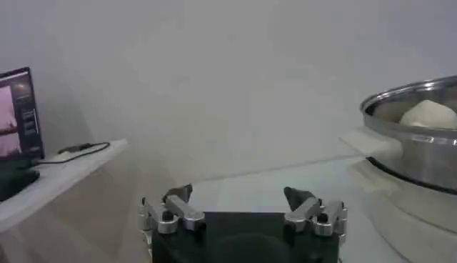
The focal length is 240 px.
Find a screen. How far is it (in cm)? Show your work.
Position in the image: (18, 128)
Opposite edges: (14, 70), (22, 159)
Span in the image = sqrt((22 - 14)**2 + (159 - 70)**2) = 89 px
True span ~ 24.9 cm
Distance from the camera = focal length * true span / span in the image = 240 * 24.9 / 89 = 67.1 cm
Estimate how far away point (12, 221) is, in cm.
34.4
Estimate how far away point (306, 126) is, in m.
0.669
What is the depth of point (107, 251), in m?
0.953
